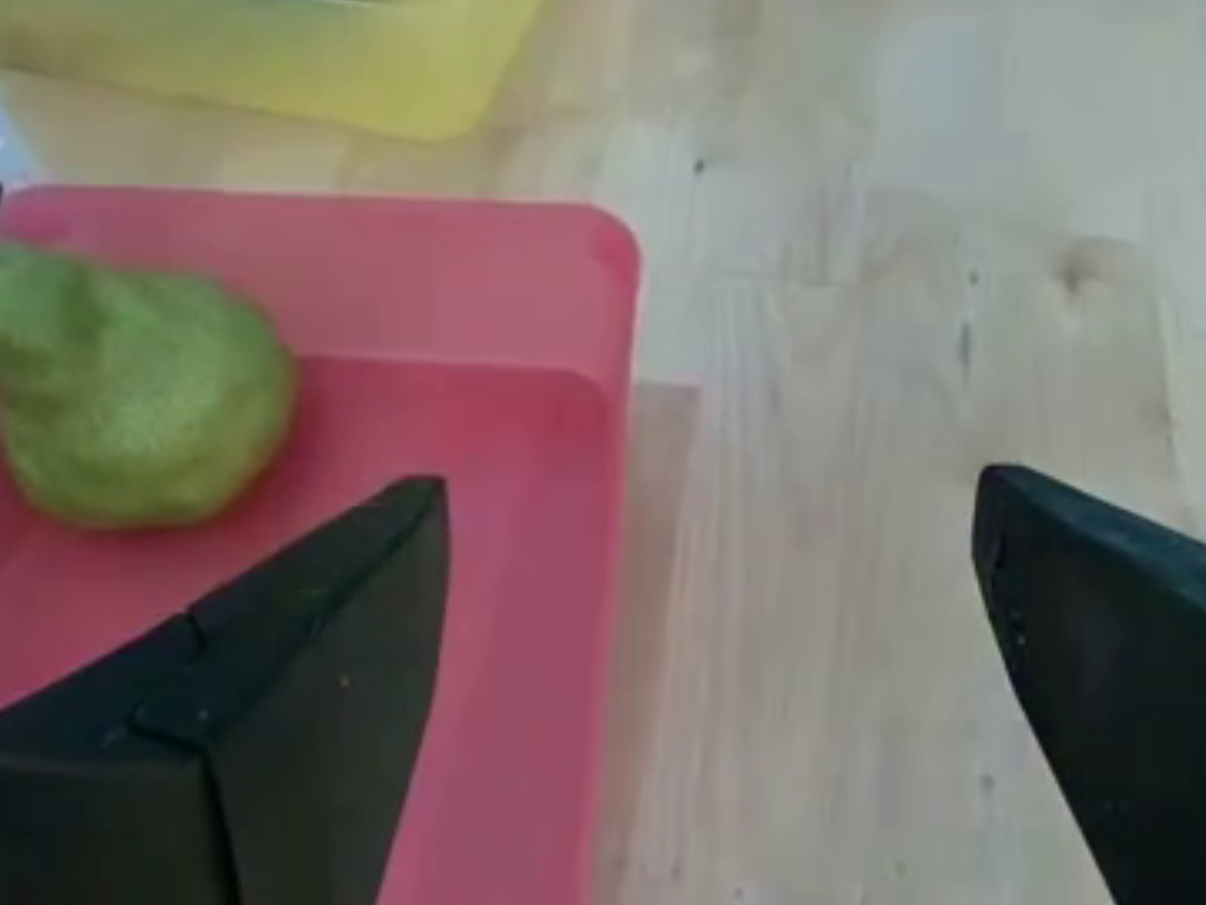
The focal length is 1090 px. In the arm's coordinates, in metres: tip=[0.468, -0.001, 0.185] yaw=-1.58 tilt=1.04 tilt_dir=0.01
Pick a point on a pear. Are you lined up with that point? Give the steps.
Pear: pixel (125, 387)
Spot straight below the gripper: (672, 899)
Gap right in the image: about -0.134 m
Gap up in the image: about 0.101 m
Image right, in the arm's axes = (cos(yaw), sin(yaw)) = (cos(-1.58), sin(-1.58)) = (-0.009, -1.000)
Image up, in the arm's axes = (-sin(yaw), cos(yaw)) = (1.000, -0.009)
Move = gap right * image right + gap up * image up = -0.134 * (-0.009, -1.000) + 0.101 * (1.000, -0.009) = (0.102, 0.133) m
Goal = tip + move = (0.468, -0.001) + (0.102, 0.133) = (0.570, 0.132) m
Length of the move = sqrt(0.102^2 + 0.133^2) = 0.168 m
Lined up (within 0.02 m)? 0.168 >= 0.02, so no
